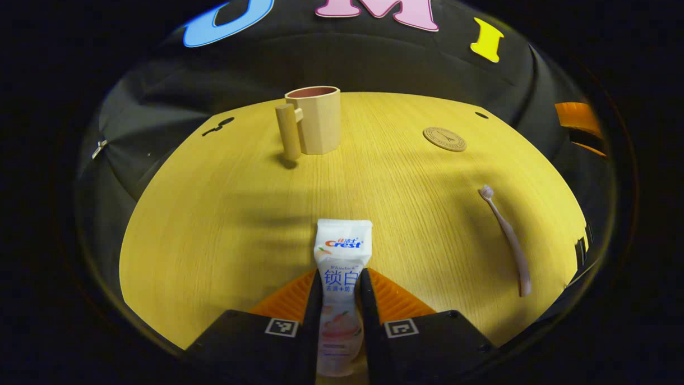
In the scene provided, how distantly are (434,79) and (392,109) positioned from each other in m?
0.272

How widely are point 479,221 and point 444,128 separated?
0.263 metres

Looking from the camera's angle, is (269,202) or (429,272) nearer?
(429,272)

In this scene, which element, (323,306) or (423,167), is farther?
(423,167)

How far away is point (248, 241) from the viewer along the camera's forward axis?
0.546 ft

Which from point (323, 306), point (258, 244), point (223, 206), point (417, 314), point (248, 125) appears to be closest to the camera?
point (417, 314)

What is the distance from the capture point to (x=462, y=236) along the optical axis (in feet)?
0.530

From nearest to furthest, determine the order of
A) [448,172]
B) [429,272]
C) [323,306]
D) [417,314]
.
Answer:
[417,314], [323,306], [429,272], [448,172]

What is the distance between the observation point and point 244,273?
0.464 ft

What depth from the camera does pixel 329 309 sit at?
0.331ft

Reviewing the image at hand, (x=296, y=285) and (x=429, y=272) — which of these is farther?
(x=429, y=272)

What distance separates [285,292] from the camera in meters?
0.096

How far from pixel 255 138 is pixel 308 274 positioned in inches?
12.07

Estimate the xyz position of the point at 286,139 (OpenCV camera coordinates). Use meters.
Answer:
(-0.068, -0.074, 0.204)

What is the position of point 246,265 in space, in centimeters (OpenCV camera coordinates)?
(-9.5, 8.1, 14.8)

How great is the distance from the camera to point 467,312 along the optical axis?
10.1 cm

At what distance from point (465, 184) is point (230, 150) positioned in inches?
16.12

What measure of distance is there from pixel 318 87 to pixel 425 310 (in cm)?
32.1

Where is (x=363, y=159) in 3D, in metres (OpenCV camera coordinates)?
(0.031, -0.053, 0.252)

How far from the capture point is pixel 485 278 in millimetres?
122

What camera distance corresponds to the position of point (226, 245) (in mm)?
162

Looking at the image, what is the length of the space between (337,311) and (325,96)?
0.257m

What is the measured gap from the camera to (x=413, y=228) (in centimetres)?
17.4
